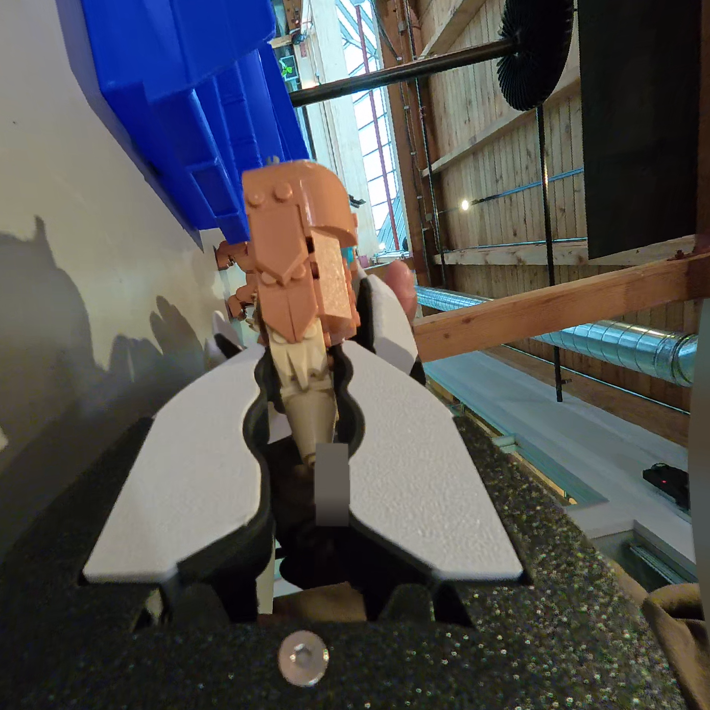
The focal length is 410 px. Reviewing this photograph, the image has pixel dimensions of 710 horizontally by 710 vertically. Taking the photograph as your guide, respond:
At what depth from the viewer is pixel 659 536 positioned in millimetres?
2231

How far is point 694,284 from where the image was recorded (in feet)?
6.769

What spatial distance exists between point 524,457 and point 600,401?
91.1 centimetres

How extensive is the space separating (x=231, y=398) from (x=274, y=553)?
0.323 m

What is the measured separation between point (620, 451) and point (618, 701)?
3.488 meters

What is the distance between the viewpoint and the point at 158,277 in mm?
244

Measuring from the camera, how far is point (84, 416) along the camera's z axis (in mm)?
128

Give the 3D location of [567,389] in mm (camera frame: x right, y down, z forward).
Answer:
(1919, 350, 4098)

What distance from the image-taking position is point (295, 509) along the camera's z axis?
33.4 cm

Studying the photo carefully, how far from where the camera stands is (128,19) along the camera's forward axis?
0.223 meters

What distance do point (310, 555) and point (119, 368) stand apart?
0.253m

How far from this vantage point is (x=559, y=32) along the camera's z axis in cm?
145.2

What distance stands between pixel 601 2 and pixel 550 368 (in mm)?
3012

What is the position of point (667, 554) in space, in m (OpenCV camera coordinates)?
(1.507, 0.996, 2.183)

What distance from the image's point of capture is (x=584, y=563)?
0.221ft

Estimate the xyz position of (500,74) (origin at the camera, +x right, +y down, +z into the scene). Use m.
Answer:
(0.537, -1.072, 1.739)

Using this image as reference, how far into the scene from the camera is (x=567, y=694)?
0.158 feet
